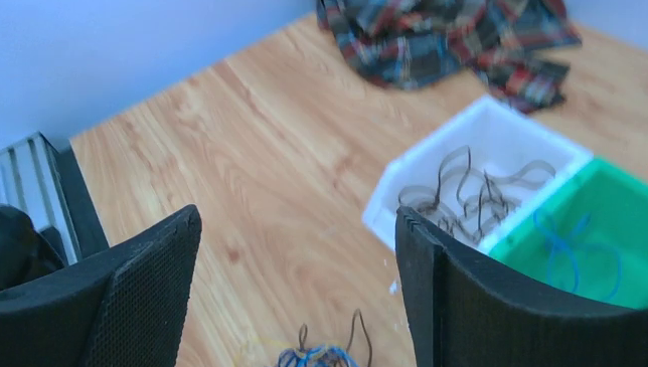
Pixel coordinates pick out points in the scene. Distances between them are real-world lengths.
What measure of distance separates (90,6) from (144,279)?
0.631m

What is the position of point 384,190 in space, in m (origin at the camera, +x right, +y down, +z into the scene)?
(0.059, 0.006, 0.421)

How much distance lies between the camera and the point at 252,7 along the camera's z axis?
732mm

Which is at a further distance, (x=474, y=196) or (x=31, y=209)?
(x=31, y=209)

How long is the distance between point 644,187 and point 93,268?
0.415 metres

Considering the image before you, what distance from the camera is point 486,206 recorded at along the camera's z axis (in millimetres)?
458

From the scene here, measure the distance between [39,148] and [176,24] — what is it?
0.924ft

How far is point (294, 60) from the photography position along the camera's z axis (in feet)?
2.220

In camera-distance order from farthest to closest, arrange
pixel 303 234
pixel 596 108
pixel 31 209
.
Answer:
pixel 31 209
pixel 596 108
pixel 303 234

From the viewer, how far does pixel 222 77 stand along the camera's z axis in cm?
67.9

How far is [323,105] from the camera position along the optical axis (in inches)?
23.70

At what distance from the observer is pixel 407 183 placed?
43.6 centimetres

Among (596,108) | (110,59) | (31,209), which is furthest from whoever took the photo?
(110,59)

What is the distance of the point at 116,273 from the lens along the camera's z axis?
0.087 metres

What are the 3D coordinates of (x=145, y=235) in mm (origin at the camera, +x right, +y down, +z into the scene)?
(-47, 14, 113)

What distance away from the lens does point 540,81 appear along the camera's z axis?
54.5cm

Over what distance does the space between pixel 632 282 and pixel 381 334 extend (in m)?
0.228

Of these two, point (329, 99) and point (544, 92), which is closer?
point (544, 92)

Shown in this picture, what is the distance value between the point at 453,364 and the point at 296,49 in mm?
660

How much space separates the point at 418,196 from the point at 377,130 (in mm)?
127

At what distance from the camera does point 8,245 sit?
1.217 feet

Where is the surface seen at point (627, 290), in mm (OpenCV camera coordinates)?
(268, 94, 389)

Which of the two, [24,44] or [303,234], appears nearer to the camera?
[303,234]
